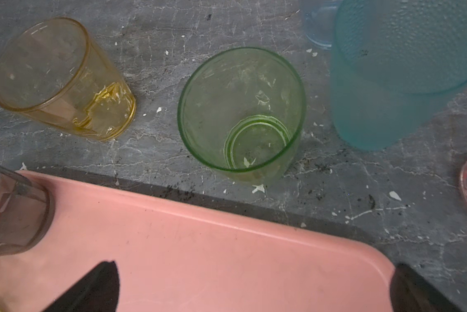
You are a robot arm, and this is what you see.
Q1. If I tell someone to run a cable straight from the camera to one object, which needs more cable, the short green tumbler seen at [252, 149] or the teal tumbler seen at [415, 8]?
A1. the short green tumbler

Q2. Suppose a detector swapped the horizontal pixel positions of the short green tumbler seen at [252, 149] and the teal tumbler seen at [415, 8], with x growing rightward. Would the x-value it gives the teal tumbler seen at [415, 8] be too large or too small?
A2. too small

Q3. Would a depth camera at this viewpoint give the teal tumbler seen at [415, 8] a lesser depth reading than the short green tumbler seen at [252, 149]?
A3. yes

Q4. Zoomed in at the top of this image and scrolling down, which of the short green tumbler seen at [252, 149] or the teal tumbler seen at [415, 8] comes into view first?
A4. the teal tumbler

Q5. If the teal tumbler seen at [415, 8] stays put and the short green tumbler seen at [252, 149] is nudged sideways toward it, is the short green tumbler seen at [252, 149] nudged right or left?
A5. right

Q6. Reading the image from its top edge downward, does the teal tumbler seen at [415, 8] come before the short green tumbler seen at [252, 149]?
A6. yes

